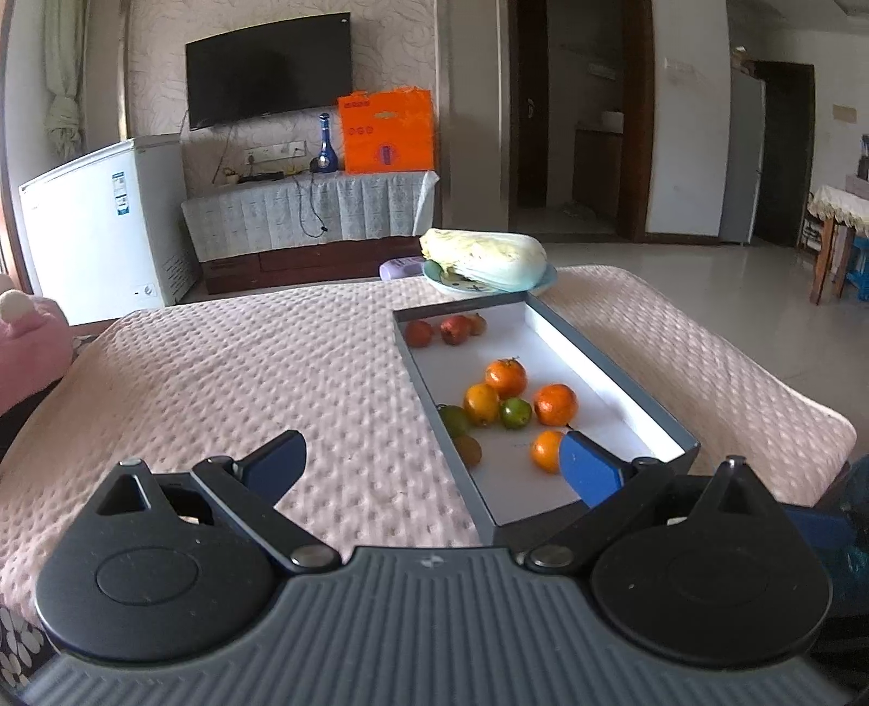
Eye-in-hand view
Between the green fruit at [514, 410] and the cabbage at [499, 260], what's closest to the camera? Should be the green fruit.
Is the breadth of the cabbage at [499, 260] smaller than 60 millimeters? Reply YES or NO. NO.
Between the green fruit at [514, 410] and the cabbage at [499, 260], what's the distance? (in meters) Best guess: 0.283 meters.
